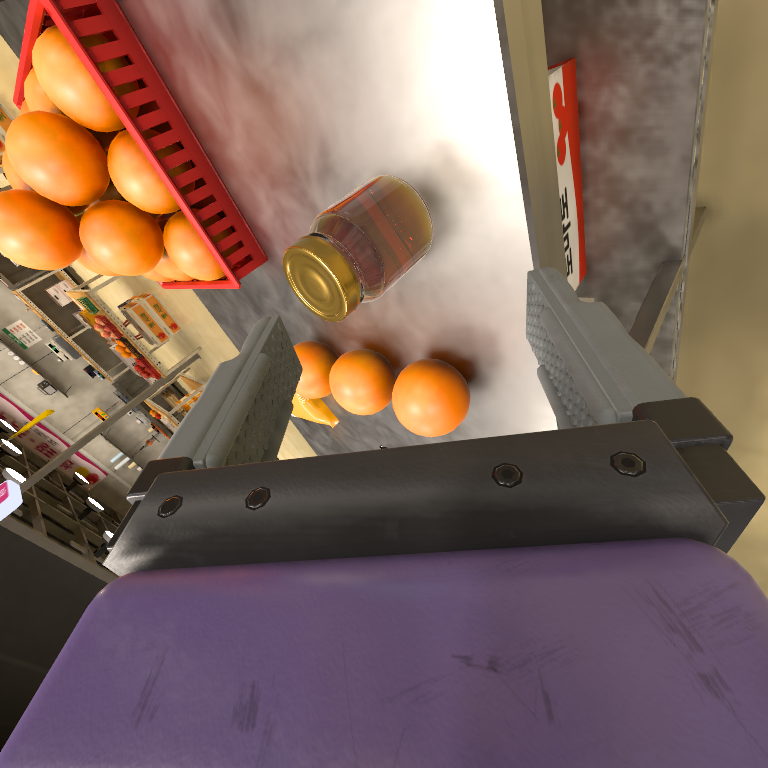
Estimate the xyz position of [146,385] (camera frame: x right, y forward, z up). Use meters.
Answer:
(-4.969, 7.859, -0.031)

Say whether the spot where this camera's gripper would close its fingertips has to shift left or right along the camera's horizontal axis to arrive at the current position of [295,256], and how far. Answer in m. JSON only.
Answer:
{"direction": "left", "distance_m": 0.065}

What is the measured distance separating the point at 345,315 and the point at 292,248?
5.3 cm

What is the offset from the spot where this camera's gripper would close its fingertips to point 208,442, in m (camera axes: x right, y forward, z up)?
(-0.054, -0.053, -0.039)

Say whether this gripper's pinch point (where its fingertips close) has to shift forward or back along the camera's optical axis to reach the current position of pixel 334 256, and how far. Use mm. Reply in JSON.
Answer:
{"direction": "forward", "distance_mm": 79}

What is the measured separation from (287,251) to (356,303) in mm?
55

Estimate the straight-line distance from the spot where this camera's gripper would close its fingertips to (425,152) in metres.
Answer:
0.161

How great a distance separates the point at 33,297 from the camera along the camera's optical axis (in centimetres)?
640.2

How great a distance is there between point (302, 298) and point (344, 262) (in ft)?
0.175

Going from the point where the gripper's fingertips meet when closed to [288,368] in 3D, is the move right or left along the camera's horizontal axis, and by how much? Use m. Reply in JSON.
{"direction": "left", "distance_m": 0.046}

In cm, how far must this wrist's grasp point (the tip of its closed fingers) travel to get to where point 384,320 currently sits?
25.3

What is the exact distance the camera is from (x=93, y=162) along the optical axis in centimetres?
36.6

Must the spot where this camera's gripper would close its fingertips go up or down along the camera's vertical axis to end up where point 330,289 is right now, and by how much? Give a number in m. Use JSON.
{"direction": "up", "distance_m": 0.038}

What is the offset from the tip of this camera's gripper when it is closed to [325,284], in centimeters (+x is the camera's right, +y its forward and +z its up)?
(-4.6, 9.2, 4.1)

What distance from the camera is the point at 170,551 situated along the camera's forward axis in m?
0.062

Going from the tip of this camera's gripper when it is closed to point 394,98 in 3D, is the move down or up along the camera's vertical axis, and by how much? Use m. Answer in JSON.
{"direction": "up", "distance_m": 0.155}

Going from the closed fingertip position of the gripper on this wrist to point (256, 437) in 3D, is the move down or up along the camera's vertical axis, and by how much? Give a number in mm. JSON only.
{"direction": "down", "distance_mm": 41}

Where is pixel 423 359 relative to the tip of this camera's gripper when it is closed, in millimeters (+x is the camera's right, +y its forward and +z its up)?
(32, 222, 1)

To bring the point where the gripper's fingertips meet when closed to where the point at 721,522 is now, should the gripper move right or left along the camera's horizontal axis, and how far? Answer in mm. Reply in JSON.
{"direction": "right", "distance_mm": 35}

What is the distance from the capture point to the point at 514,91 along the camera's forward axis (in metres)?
0.198
